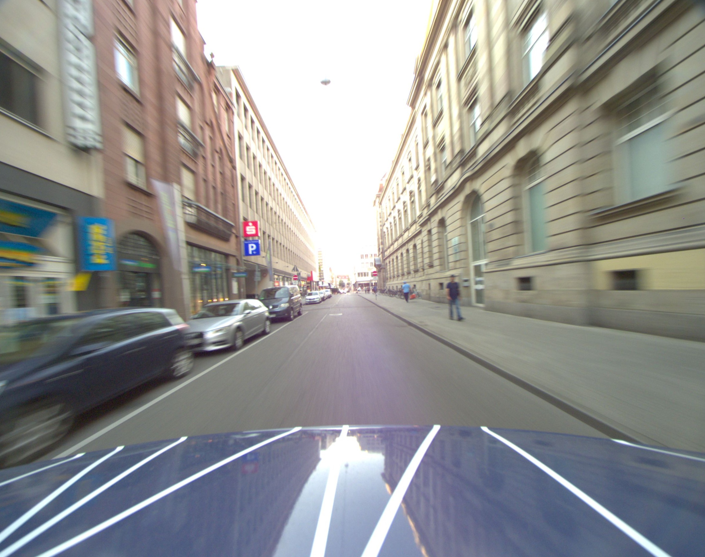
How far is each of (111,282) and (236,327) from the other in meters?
5.17

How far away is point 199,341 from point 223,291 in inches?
453

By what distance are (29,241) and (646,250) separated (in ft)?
50.8

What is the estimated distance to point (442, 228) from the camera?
18976 mm

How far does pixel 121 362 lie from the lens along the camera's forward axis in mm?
3754

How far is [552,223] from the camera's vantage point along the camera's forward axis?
8655mm

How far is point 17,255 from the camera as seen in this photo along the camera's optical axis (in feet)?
21.0

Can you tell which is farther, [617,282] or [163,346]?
[617,282]

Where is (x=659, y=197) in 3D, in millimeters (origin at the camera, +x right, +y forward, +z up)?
(7081, 6518, 1847)

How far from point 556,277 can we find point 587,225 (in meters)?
1.57

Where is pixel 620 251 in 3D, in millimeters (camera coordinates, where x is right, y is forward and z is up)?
(6470, 6741, 648)

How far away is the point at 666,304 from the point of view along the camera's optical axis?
563cm

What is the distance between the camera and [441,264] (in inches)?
748

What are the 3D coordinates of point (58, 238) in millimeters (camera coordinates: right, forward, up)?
(-8405, 7540, 1121)

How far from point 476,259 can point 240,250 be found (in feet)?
53.1

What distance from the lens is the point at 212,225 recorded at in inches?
586

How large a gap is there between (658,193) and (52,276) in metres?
15.6

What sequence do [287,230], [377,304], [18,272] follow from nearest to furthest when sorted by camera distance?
[18,272] → [377,304] → [287,230]

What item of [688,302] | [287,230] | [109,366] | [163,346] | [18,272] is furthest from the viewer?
[287,230]

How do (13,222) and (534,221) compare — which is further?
(534,221)

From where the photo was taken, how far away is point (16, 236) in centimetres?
695

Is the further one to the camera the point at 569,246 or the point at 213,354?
the point at 569,246

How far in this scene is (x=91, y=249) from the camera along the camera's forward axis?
7.77 m
